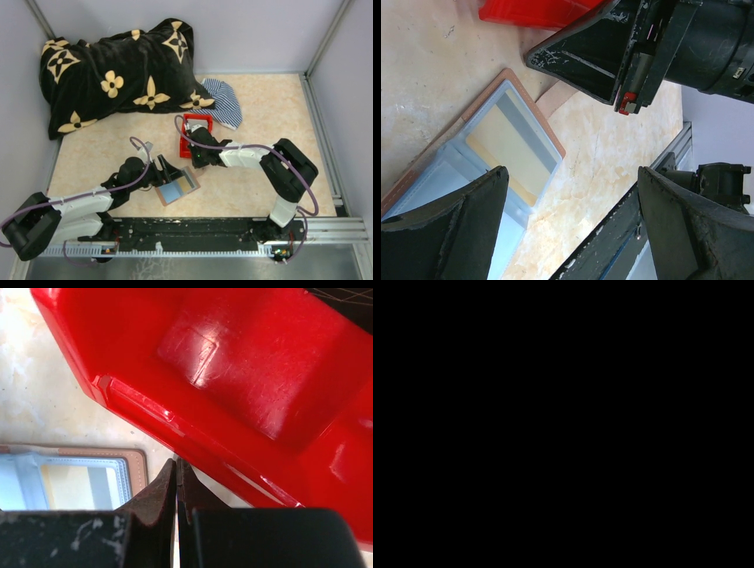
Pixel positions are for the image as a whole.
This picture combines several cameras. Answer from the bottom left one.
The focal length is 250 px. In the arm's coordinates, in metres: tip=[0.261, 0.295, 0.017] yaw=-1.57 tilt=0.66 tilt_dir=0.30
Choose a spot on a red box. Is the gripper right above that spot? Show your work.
Red box: pixel (287, 375)
Where the gripper would land: (178, 463)
Offset right in the image ≈ 0.055 m
Offset up in the image ≈ 0.052 m
Image right, in the arm's axes = (cos(yaw), sin(yaw)) = (cos(-1.57), sin(-1.57)) = (0.001, -1.000)
Image up, in the arm's axes = (-sin(yaw), cos(yaw)) = (1.000, 0.001)
Move = offset right · image right + offset up · image up = 0.055 · (0.001, -1.000) + 0.052 · (1.000, 0.001) = (0.052, -0.055) m
Target = tip + move = (0.261, 0.295) + (0.052, -0.055) = (0.313, 0.240) m
Distance to move = √(0.052² + (-0.055)²) = 0.076 m
Lined up (within 0.02 m)? 0.076 ≥ 0.02, so no
